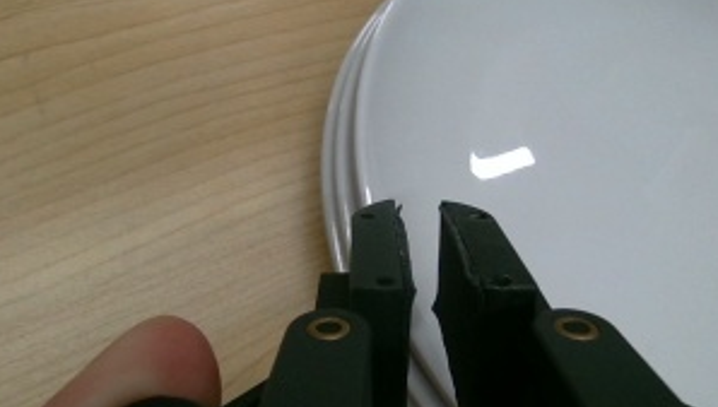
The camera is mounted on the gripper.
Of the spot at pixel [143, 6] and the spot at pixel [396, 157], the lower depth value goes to the spot at pixel [396, 157].
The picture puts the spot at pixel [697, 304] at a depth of 16.1 cm.
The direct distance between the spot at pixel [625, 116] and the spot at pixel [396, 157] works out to 9.7 cm.
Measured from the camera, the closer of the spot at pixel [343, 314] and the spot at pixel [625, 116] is the spot at pixel [343, 314].
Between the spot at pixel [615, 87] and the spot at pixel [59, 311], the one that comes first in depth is the spot at pixel [59, 311].
